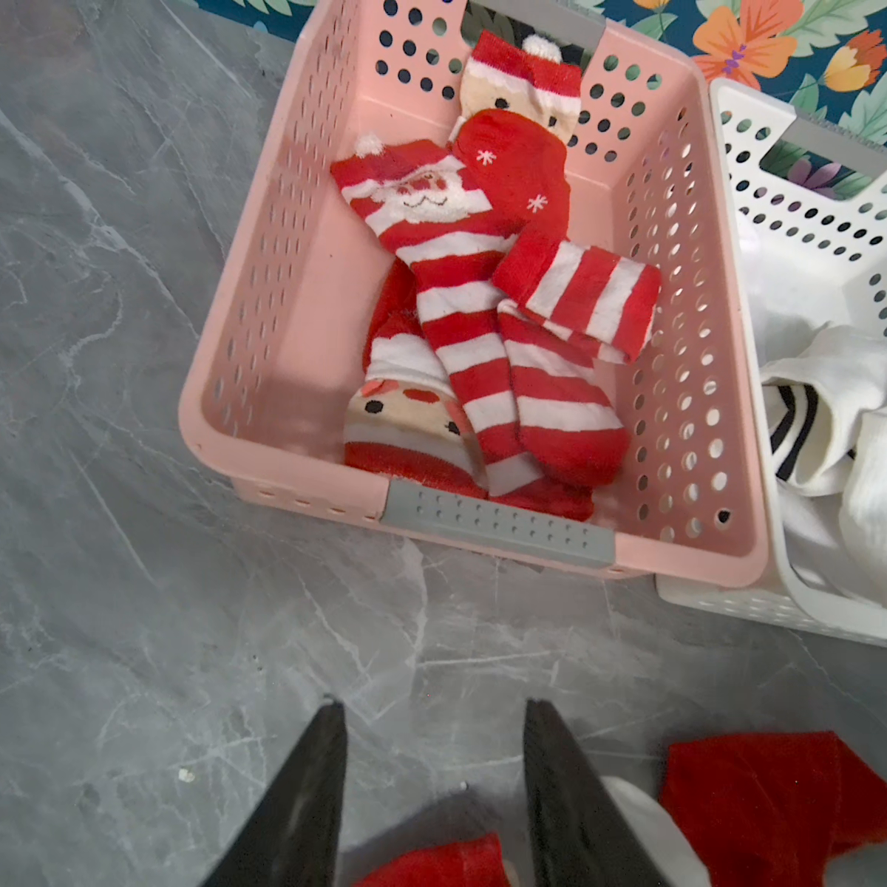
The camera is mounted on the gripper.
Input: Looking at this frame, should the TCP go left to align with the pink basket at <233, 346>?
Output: Yes
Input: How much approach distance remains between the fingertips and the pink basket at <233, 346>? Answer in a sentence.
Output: To be level with the pink basket at <233, 346>, the gripper must still advance 10.8cm.
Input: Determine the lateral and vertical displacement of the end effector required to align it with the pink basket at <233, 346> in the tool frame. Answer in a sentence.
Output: The in-plane displacement from the gripper axis to the pink basket at <233, 346> amounts to 7.4cm left and 3.9cm up.
